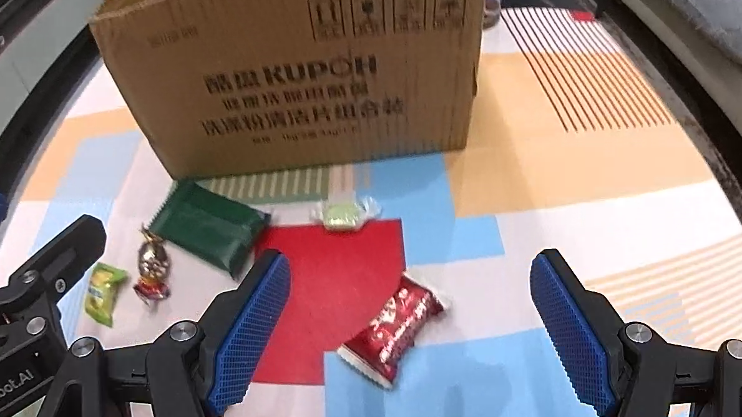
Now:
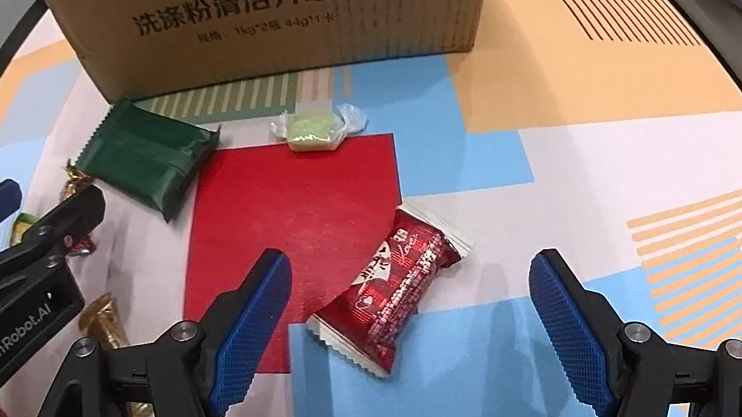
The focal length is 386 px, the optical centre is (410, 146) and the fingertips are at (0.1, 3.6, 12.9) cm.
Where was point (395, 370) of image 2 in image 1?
[397, 383]
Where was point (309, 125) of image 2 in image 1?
[339, 212]
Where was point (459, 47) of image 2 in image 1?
[454, 146]
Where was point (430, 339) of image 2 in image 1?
[422, 364]
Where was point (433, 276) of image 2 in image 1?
[425, 321]
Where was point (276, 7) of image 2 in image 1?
[314, 123]
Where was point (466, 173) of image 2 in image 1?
[453, 249]
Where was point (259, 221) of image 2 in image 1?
[302, 282]
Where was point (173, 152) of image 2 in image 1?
[234, 226]
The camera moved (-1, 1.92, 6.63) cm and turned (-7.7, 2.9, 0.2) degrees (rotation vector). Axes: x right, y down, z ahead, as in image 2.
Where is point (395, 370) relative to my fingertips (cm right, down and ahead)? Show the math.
Match in image 1: (397, 383)
Lens distortion: too large to triangulate
Depth by eye ≈ 12.2 cm
Right of the camera ≈ -0.5 cm
Down from the camera ≈ 8.1 cm
Offset = (right, down, depth) − fingertips = (-0.5, 8.1, 12.2) − (0.1, 3.6, 12.9) = (-0.6, 4.5, -0.7) cm
Between the fingers? no
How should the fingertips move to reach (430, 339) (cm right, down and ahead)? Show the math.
Match in image 1: (422, 364)
Lens distortion: too large to triangulate
Depth by eye ≈ 13.0 cm
Right of the camera ≈ 0.7 cm
Down from the camera ≈ 7.1 cm
Offset = (right, down, depth) − fingertips = (0.7, 7.1, 13.0) − (0.1, 3.6, 12.9) = (0.6, 3.5, 0.1) cm
Between the fingers? no
